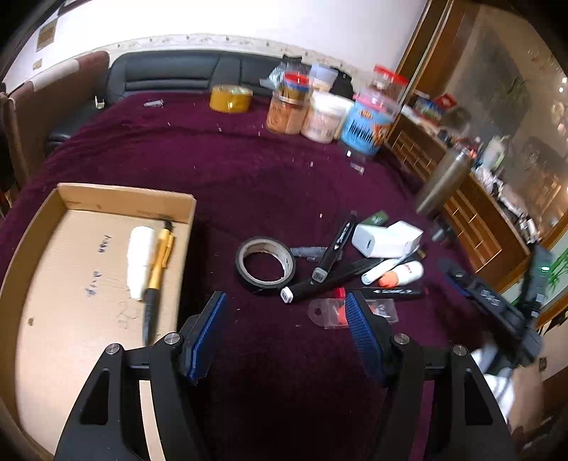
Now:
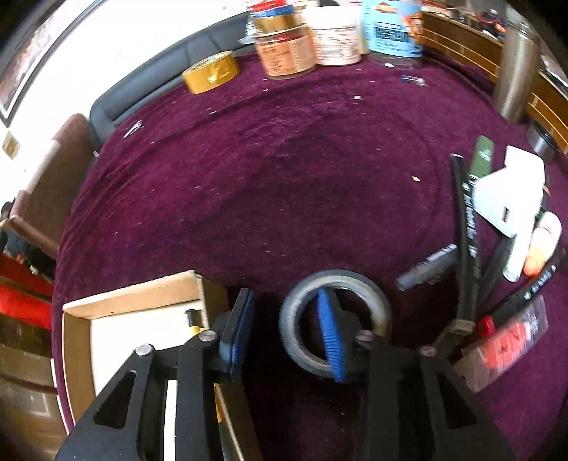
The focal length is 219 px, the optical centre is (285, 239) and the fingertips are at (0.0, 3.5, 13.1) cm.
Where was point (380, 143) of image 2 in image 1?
[310, 191]
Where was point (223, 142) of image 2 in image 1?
[220, 151]
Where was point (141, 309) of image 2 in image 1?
[128, 214]
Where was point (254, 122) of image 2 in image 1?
[244, 150]
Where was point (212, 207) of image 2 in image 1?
[202, 182]
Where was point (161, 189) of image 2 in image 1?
[168, 157]
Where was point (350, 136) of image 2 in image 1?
[294, 182]
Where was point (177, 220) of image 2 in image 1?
[175, 179]
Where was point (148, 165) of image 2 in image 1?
[161, 136]
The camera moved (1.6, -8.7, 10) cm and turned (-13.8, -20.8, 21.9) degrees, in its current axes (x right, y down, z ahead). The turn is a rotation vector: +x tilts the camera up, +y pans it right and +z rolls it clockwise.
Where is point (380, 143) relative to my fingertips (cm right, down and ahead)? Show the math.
Same point in image 1: (310, 191)
Lens distortion: too large to triangulate
Estimated depth ≈ 16.9 cm
Right of the camera ≈ 8.5 cm
Down from the camera ≈ -8.6 cm
Offset = (right, down, depth) − fingertips = (8.5, -8.6, 16.9) − (0.0, 3.5, 13.1) = (8.5, -12.1, 3.8) cm
If I closed now, would that point be between the fingertips? no
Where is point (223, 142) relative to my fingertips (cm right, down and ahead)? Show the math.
Same point in image 1: (220, 151)
Lens distortion: too large to triangulate
Estimated depth ≈ 21.7 cm
Right of the camera ≈ -6.8 cm
Down from the camera ≈ -10.6 cm
Offset = (right, down, depth) − fingertips = (-6.8, -10.6, 21.7) − (0.0, 3.5, 13.1) = (-6.8, -14.1, 8.6) cm
If I closed now, would that point be between the fingertips? no
